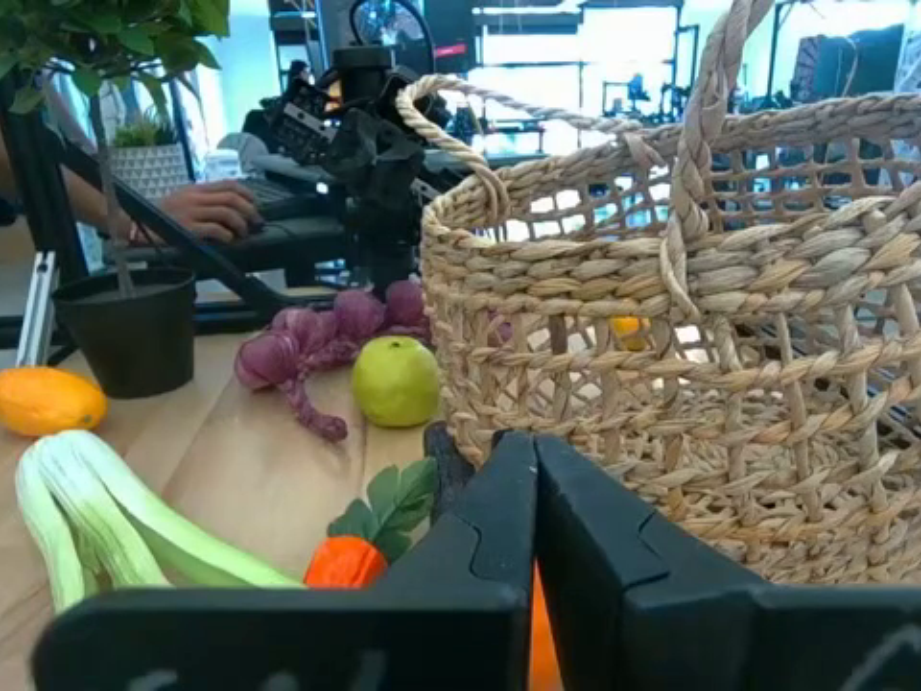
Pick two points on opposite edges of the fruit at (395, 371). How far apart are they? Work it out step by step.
True size: about 7.3 cm
Edges: (395, 336), (395, 427)
Size in the image = 427 - 336 = 91 px
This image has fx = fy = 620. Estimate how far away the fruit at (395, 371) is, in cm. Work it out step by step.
Depth = focal length * true size / size in the image = 620 * 7.3 / 91 = 49.7 cm
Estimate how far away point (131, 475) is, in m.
0.371
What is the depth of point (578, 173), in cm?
45.6
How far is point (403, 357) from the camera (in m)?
0.499
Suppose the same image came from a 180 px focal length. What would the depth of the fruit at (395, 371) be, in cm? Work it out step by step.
Depth = focal length * true size / size in the image = 180 * 7.3 / 91 = 14.4 cm
